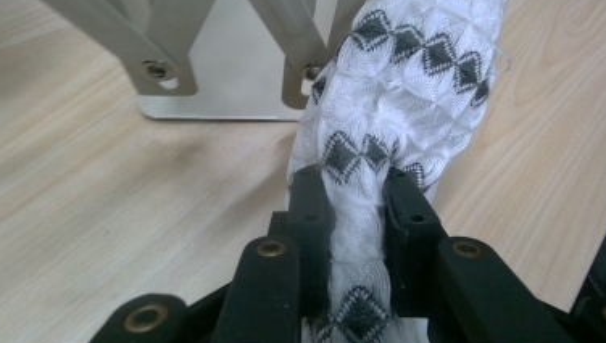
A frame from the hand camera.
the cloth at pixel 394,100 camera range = 9 centimeters.
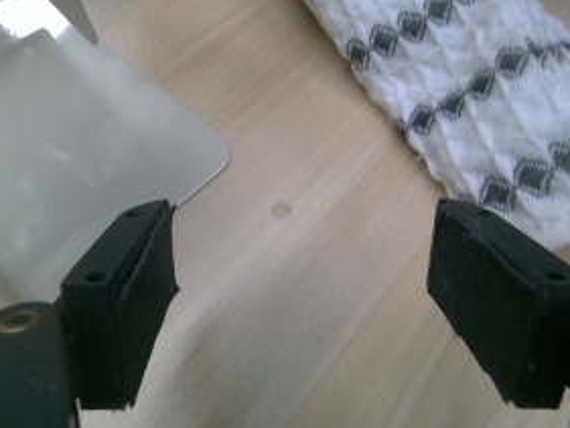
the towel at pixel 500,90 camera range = 15 centimeters.
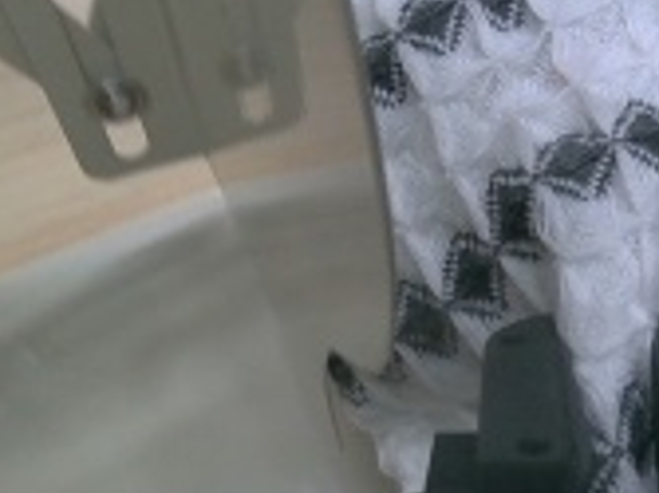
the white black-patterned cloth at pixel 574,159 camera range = 10 centimeters.
